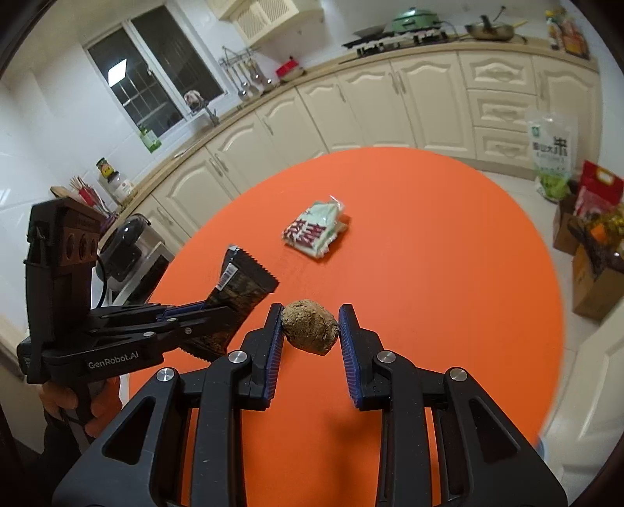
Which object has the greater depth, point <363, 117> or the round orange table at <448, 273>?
I'd go with point <363, 117>.
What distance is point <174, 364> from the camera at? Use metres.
Its depth is about 0.229 metres.
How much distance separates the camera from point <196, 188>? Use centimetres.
It's roughly 131.4 centimetres from the lens.
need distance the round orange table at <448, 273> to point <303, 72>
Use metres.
It's about 2.351 metres.
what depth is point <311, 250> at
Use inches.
Its depth is about 9.7 inches.
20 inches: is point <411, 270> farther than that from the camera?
no
